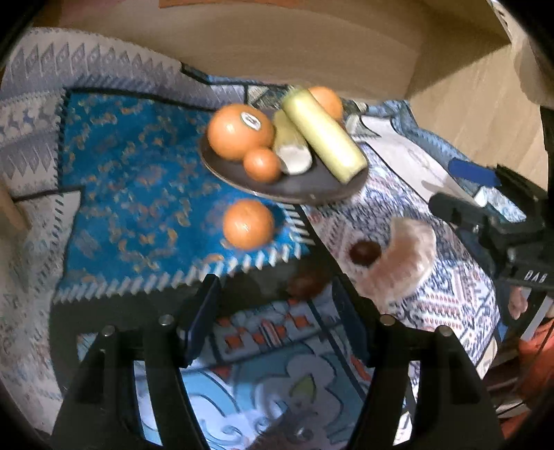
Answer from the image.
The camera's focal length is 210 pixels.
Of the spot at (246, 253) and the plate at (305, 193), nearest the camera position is the spot at (246, 253).
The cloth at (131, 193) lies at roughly 6.6 inches from the camera.
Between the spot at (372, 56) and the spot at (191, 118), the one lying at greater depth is the spot at (372, 56).
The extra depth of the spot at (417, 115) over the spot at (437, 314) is 9.5 inches.
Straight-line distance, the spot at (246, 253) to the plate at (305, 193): 2.9 inches.
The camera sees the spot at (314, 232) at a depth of 6.8 inches.
